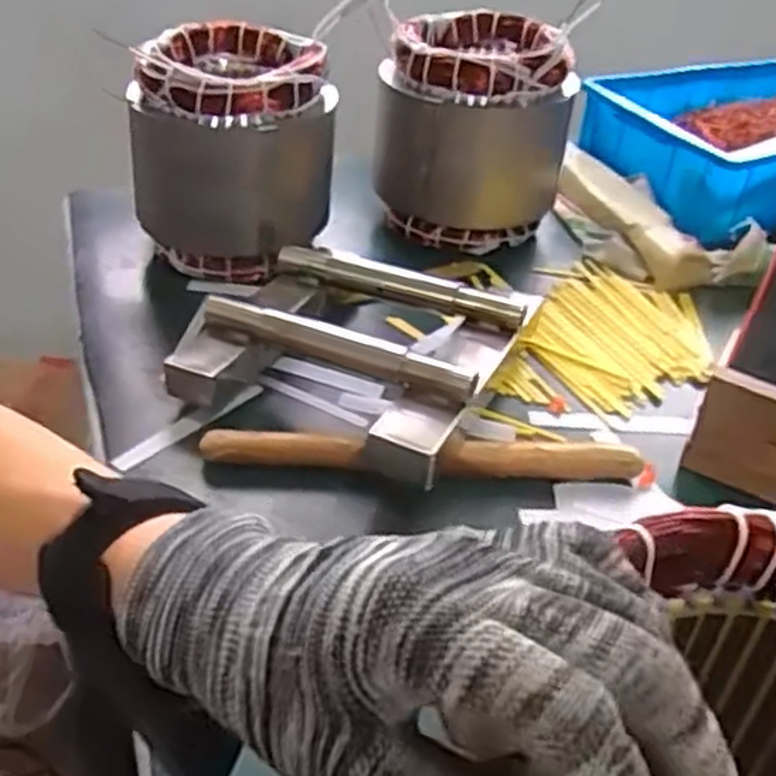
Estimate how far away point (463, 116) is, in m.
0.657
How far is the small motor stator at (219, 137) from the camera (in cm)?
67.1
